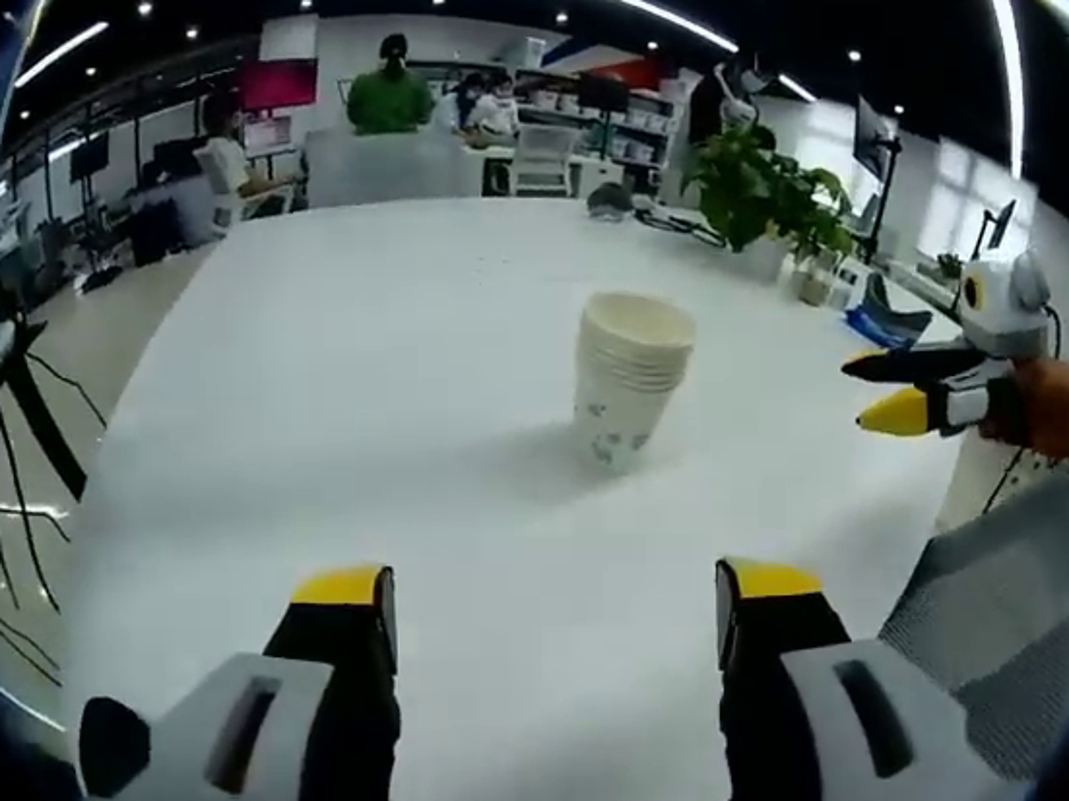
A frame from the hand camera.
Does the cup at (x=633, y=348) have a width larger than 10 cm?
no
How much does the cup at (x=633, y=348) measure along its longest side? Tell me briefly.
Somewhere around 12.3 cm.
